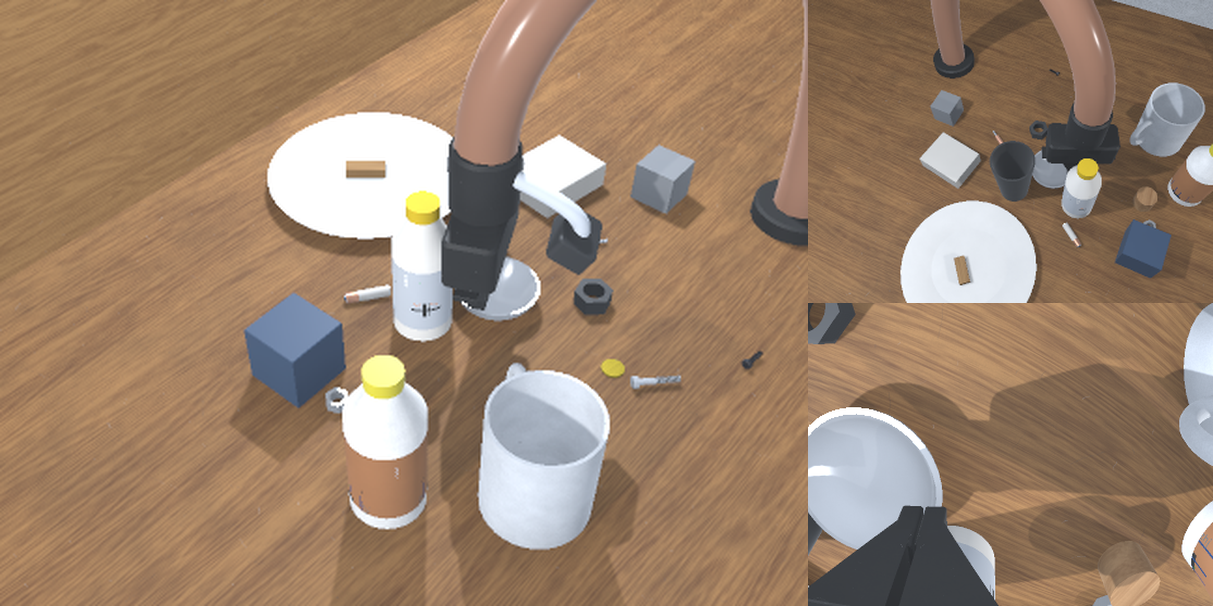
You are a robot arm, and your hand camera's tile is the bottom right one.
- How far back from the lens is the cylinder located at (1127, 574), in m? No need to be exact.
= 0.15
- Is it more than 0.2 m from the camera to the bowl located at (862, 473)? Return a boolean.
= false
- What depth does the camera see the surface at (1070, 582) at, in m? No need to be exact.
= 0.18
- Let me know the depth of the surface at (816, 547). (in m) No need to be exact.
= 0.16
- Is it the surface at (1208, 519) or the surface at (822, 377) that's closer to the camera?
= surface at (822, 377)
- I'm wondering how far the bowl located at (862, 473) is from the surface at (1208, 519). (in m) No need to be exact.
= 0.22
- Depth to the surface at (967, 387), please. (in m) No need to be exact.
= 0.13
